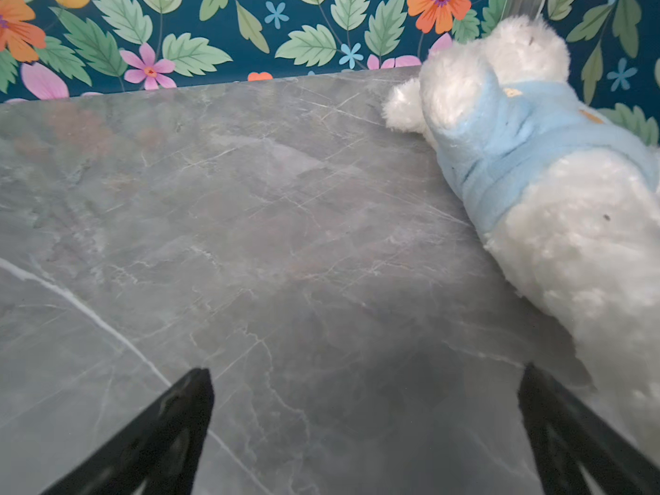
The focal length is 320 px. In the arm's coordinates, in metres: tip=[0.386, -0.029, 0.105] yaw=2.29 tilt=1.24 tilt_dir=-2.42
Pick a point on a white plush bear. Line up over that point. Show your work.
White plush bear: at (552, 204)
Where the gripper would land: (356, 450)
Gap right in the image ≈ 0.093 m
Gap up in the image ≈ 0.077 m
Image right, in the arm's axes = (cos(yaw), sin(yaw)) = (cos(2.29), sin(2.29)) = (-0.659, 0.752)
Image up, in the arm's axes = (-sin(yaw), cos(yaw)) = (-0.752, -0.659)
Move = gap right × image right + gap up × image up = 0.093 × (-0.659, 0.752) + 0.077 × (-0.752, -0.659) = (-0.119, 0.019) m
New position = tip + move = (0.386, -0.029) + (-0.119, 0.019) = (0.267, -0.010) m
Distance to move = √((-0.119)² + 0.019²) = 0.121 m
Lined up before moving (within 0.02 m)? 0.121 ≥ 0.02, so no
